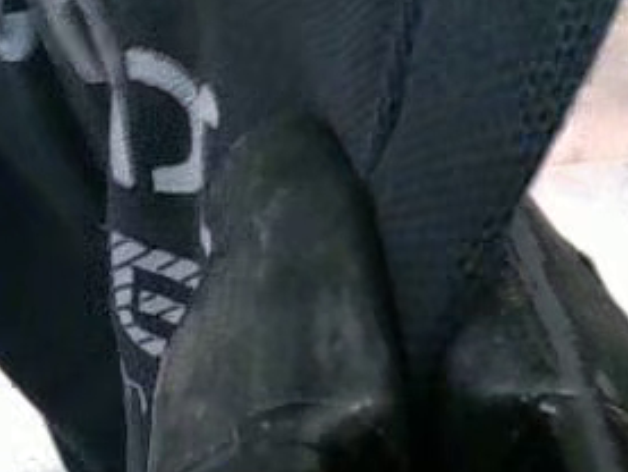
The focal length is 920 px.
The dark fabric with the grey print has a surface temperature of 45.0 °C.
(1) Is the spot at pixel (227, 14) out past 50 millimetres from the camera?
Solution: Yes.
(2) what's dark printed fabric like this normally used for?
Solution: It's normally used to make things like clothing or bags.
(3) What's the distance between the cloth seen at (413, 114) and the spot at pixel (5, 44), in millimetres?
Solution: Measured point to point, the cloth seen at (413, 114) and the spot at pixel (5, 44) are 141 millimetres apart.
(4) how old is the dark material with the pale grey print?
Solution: Can't tell from the photo.
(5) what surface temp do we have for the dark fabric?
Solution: 45.0 °C
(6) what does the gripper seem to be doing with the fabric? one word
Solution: Grasping
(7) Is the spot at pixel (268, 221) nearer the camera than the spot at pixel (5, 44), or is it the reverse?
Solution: Comparing how far the spot at pixel (268, 221) and the spot at pixel (5, 44) are from the camera, the nearer is the spot at pixel (268, 221).
